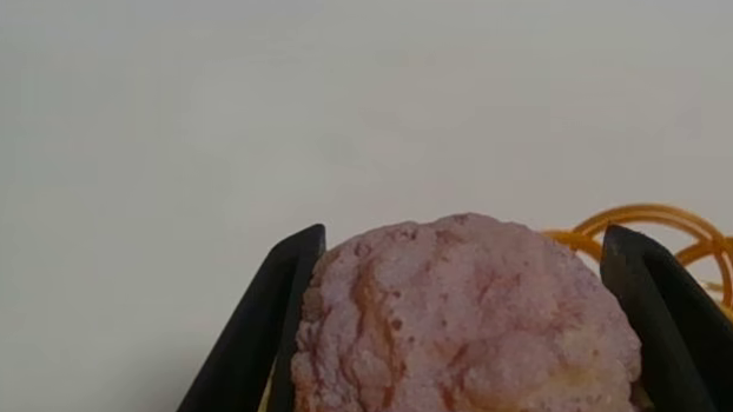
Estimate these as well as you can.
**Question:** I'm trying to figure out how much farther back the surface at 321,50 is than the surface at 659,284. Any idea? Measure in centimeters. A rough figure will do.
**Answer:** Around 15 centimetres.

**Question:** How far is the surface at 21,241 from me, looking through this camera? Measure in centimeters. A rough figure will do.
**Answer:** Around 25 centimetres.

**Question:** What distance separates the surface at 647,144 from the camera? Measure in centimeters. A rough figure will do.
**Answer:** Around 23 centimetres.

